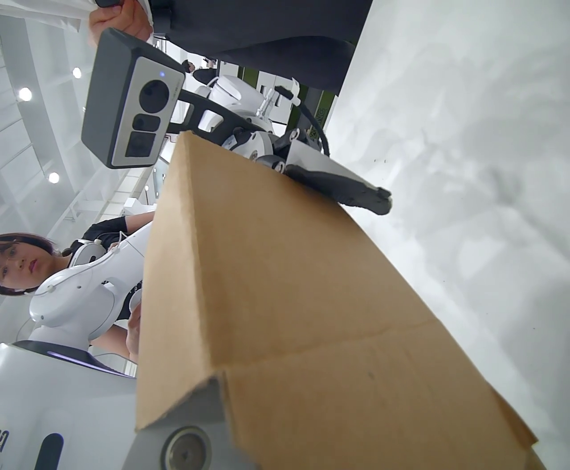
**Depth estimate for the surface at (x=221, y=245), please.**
0.065 m

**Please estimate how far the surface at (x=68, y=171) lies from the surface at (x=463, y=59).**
5.544 m

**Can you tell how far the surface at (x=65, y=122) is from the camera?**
3.517 m

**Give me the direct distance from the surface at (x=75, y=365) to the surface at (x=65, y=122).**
5.185 m

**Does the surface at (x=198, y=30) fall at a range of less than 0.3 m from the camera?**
No

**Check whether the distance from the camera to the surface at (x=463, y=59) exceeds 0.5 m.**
No

